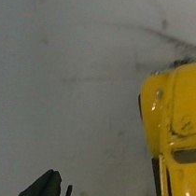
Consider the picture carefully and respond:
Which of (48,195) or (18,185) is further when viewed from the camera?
(18,185)

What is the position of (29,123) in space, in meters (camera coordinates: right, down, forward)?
(-0.026, 0.010, 0.151)

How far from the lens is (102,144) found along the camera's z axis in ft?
0.467

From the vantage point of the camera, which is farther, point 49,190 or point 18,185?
point 18,185

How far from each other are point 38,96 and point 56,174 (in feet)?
0.191

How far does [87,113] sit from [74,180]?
2.6 cm

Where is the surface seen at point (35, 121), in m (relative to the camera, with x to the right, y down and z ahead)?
(-0.023, 0.009, 0.150)

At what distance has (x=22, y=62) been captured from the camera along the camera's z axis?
16.0 cm

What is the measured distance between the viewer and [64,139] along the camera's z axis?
146 mm

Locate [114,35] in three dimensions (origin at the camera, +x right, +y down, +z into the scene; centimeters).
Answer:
(0.7, -2.6, 15.7)

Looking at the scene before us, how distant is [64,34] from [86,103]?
0.032 meters

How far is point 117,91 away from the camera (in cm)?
14.8

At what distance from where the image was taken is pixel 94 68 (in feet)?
0.503

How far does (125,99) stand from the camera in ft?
0.480

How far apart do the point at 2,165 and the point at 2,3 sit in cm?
7.2

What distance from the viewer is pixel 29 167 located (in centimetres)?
14.5

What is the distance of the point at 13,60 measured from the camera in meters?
0.161

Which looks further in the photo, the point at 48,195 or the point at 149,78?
the point at 149,78

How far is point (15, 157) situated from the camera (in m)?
0.147

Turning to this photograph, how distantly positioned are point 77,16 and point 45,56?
0.022m

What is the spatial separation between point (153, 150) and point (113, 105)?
0.034 m
